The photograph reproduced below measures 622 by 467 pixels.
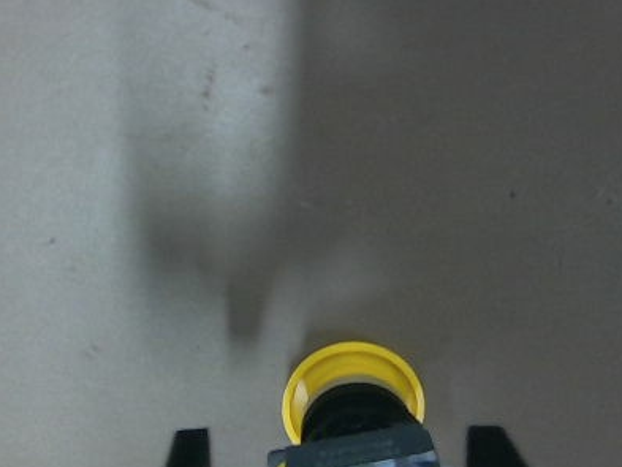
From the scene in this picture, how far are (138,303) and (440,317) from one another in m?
0.08

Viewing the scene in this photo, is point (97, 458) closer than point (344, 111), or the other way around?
point (344, 111)

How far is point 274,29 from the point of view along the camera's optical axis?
0.18m

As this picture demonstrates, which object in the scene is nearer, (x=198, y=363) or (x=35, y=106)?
(x=35, y=106)

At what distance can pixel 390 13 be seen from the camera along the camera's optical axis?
0.17 m

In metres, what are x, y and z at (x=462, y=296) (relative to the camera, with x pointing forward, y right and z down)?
(0.199, 0.040, 0.017)

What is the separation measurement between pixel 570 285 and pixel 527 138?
42 millimetres

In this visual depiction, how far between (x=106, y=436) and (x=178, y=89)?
100 mm

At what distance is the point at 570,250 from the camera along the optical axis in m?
0.20

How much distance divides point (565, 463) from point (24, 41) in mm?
184

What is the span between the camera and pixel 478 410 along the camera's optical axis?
21.0cm

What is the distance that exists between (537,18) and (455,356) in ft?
0.30

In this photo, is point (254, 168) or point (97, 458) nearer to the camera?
point (254, 168)

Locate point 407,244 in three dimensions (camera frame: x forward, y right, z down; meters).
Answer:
(0.194, 0.025, 0.003)

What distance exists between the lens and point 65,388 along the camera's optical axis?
20.4cm

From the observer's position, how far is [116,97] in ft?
0.59

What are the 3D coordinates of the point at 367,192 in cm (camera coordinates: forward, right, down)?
(18.9, 1.4, -1.1)

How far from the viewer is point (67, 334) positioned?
19.9cm

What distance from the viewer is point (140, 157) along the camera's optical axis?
0.18m

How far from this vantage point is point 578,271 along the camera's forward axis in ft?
0.65

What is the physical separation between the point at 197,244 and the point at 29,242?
1.72 inches
